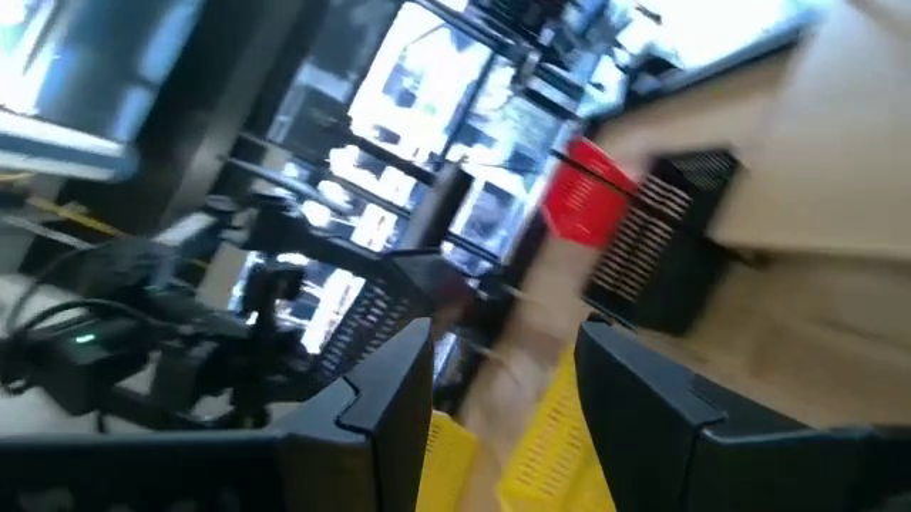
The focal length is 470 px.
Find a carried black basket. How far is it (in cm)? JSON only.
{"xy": [659, 269], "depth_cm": 38.3}
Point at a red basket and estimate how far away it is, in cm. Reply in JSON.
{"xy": [584, 205], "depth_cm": 60.7}
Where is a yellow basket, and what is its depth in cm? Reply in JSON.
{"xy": [551, 482], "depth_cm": 41.2}
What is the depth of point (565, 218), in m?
0.64
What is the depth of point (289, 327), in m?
0.41
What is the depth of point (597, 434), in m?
0.09
